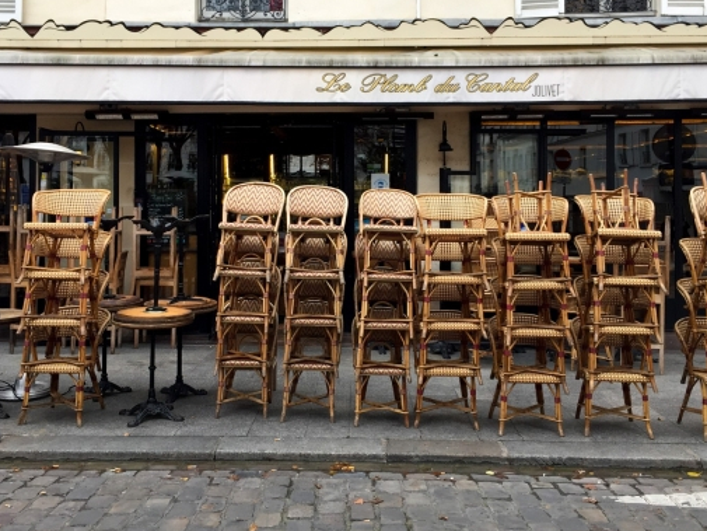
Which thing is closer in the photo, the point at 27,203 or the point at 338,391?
the point at 338,391

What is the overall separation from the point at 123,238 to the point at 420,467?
605 cm

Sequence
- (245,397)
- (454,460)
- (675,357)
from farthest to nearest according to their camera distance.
(675,357)
(245,397)
(454,460)

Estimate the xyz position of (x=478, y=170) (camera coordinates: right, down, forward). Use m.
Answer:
(1.71, -1.31, 9.34)

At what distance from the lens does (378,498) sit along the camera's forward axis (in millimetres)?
4341

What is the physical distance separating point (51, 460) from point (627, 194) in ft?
16.4

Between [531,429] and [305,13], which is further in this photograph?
[305,13]

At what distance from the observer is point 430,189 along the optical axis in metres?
9.42

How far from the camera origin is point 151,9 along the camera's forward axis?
9.60m

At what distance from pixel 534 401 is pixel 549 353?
2175 mm

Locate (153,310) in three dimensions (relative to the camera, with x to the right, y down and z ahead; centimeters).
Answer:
(-172, 39, 588)

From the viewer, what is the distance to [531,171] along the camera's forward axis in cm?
933

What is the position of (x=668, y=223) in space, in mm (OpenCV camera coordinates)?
(3739, -498, 8017)

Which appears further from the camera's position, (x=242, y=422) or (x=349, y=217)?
(x=349, y=217)

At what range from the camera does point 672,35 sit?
8741mm

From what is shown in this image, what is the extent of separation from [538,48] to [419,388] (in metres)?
5.38

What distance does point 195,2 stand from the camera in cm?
959

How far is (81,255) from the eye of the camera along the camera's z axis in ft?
18.2

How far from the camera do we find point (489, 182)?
9346mm

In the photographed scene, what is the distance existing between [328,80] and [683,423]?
17.3ft

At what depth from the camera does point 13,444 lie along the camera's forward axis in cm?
523

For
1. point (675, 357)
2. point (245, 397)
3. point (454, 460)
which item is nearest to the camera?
point (454, 460)

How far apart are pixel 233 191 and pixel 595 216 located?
3.05m
